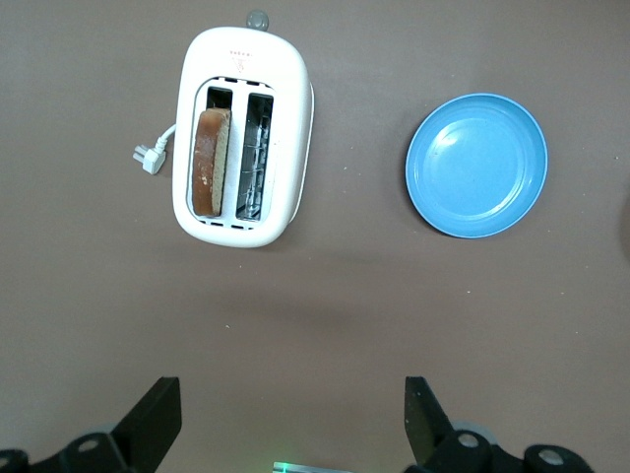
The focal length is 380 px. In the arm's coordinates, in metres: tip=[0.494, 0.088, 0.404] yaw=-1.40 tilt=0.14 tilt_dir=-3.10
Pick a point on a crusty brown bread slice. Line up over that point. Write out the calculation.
Crusty brown bread slice: pixel (213, 127)
Going straight down, the gripper lands at: (316, 218)
Offset right in the picture ≈ -0.085 m
Offset up in the picture ≈ 0.121 m
Picture right, in the arm's axes = (cos(yaw), sin(yaw)) = (cos(-1.40), sin(-1.40)) = (0.170, -0.985)
Picture up, in the arm's axes = (-sin(yaw), cos(yaw)) = (0.985, 0.170)
Move = offset right * picture right + offset up * picture up = -0.085 * (0.170, -0.985) + 0.121 * (0.985, 0.170) = (0.105, 0.104) m
New position = tip + move = (0.494, 0.088) + (0.105, 0.104) = (0.599, 0.192) m
Distance to move = sqrt(0.105^2 + 0.104^2) = 0.148 m
Lined up before the move (within 0.02 m)? 0.148 >= 0.02, so no
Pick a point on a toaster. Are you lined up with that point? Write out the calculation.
Toaster: pixel (246, 71)
Going straight down, the gripper lands at: (316, 218)
Offset right in the picture ≈ -0.061 m
Offset up in the picture ≈ 0.176 m
Picture right, in the arm's axes = (cos(yaw), sin(yaw)) = (cos(-1.40), sin(-1.40)) = (0.170, -0.985)
Picture up, in the arm's axes = (-sin(yaw), cos(yaw)) = (0.985, 0.170)
Move = offset right * picture right + offset up * picture up = -0.061 * (0.170, -0.985) + 0.176 * (0.985, 0.170) = (0.163, 0.090) m
New position = tip + move = (0.494, 0.088) + (0.163, 0.090) = (0.657, 0.178) m
Distance to move = sqrt(0.163^2 + 0.090^2) = 0.186 m
Lined up (within 0.02 m)? 0.186 >= 0.02, so no
